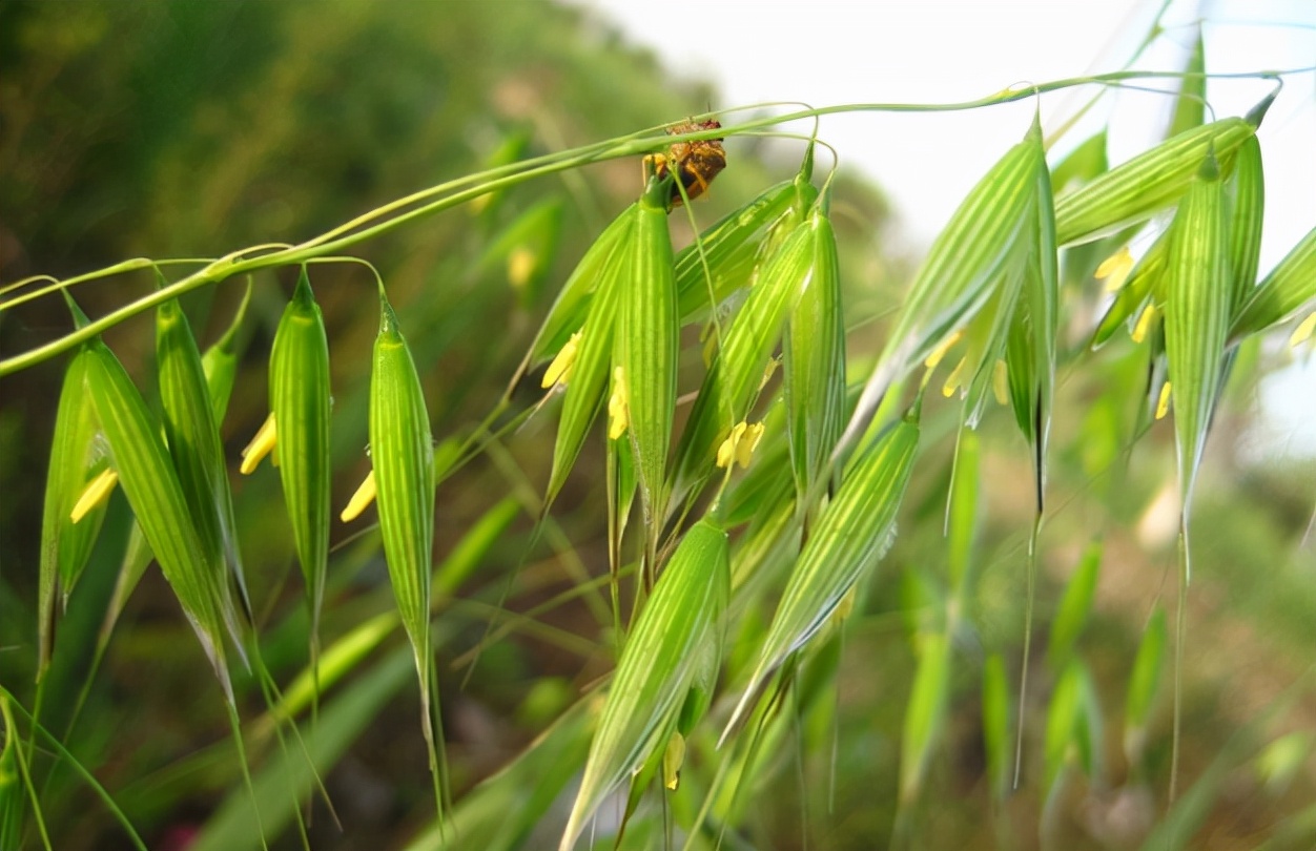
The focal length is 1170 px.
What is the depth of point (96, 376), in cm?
6.7
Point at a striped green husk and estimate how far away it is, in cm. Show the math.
Pixel: (402, 479)
Edges: (382, 293), (426, 700)
Span in pixels = sqrt((426 - 382)^2 + (700 - 293)^2) = 409 px
Real span: about 2.4 cm
Depth = focal length * real span / span in pixels = 1170 * 2.4 / 409 = 6.9 cm
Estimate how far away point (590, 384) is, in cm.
7.2
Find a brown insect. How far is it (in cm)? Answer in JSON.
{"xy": [690, 161], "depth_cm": 6.9}
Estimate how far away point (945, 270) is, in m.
0.06
